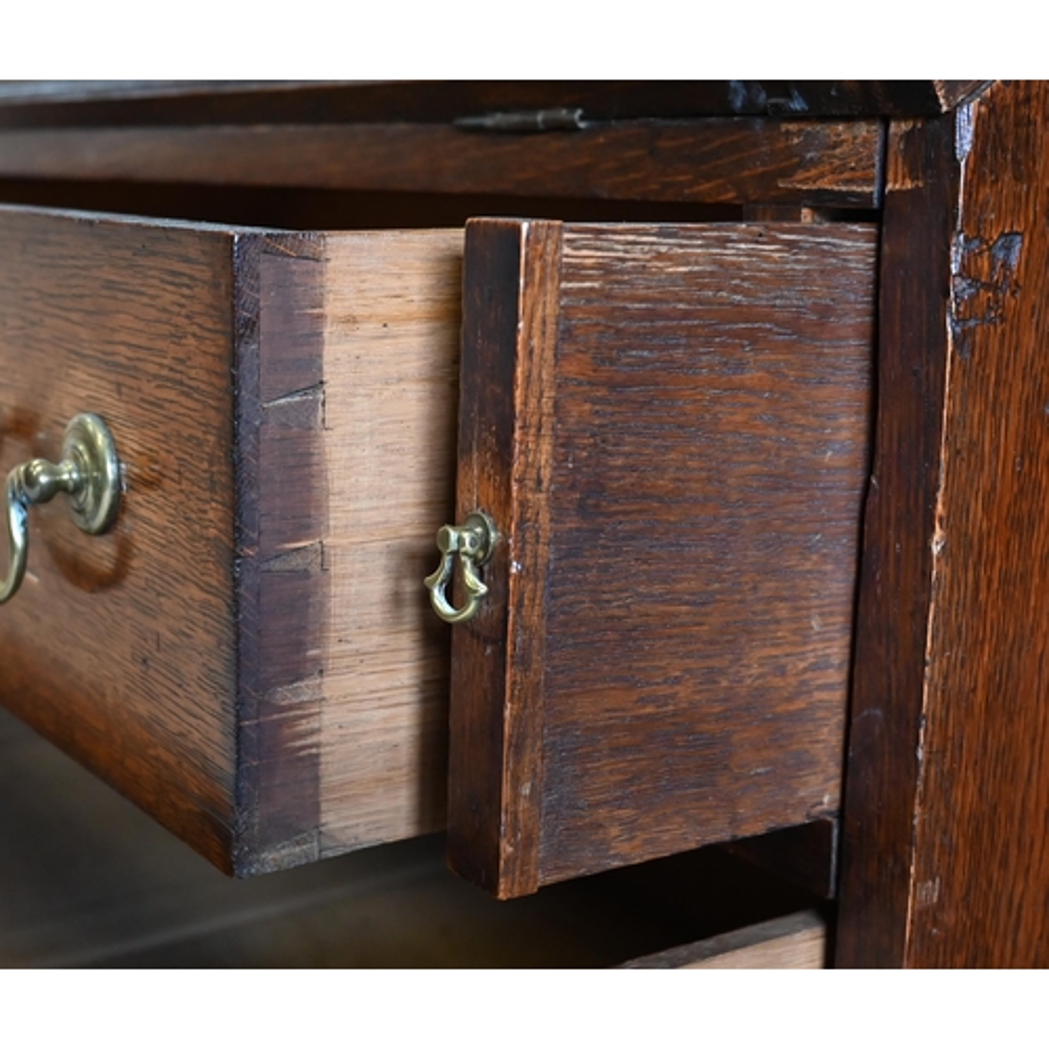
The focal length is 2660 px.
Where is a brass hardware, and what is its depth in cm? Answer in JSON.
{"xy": [471, 559], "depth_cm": 68.5}
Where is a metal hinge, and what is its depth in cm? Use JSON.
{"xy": [525, 120], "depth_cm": 85.2}
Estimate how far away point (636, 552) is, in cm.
70.9
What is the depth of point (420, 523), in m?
0.706
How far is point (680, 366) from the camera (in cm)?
70.5
